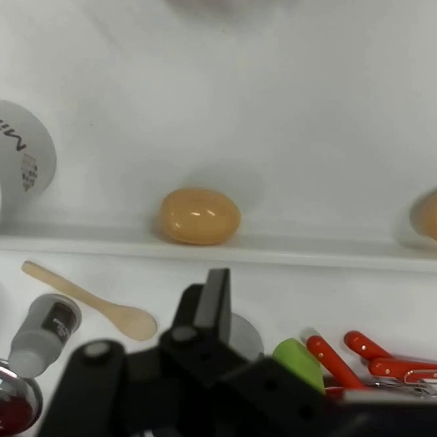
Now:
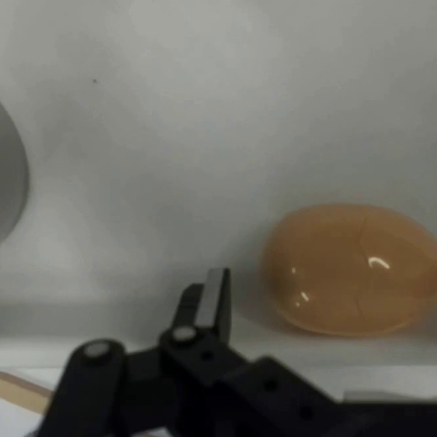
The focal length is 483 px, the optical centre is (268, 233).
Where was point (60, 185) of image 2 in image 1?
[71, 169]
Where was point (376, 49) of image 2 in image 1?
[220, 123]
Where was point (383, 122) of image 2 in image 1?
[223, 154]
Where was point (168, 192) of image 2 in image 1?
[124, 177]
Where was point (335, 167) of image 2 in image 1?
[202, 172]
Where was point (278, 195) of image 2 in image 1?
[175, 182]
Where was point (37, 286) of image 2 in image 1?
[54, 217]
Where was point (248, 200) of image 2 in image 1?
[161, 183]
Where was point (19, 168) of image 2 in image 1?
[53, 160]
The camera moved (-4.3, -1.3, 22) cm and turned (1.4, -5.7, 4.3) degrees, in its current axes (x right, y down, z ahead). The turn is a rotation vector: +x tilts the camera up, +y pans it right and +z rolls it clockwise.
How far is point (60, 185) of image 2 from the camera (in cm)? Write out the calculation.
Same point in image 1: (71, 169)
Lens distortion: small
Without the rotation = (71, 169) rotated by (-1.4, 5.7, -4.3) degrees = (122, 196)
Parallax in x = 122 - 60 = 62 px
Pixels from centre = 122 - 268 = -146 px
Depth = (focal length × move right - pixels from centre × move ahead) / parallax = (483 × (-4.3) - (-146) × 22) / 62 = (-2076.9 - (-3212)) / 62 = 1135.1 / 62 = 18.3 cm
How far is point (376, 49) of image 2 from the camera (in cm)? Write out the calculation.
Same point in image 1: (220, 123)
Lens distortion: small
Without the rotation = (220, 123) rotated by (-1.4, 5.7, -4.3) degrees = (261, 138)
Parallax in x = 261 - 376 = -115 px
Pixels from centre = 261 - 268 = -7 px
Depth = (focal length × move right - pixels from centre × move ahead) / parallax = (483 × (-4.3) - (-7) × 22) / (-115) = (-2076.9 - (-154)) / (-115) = -1922.9 / (-115) = 16.7 cm
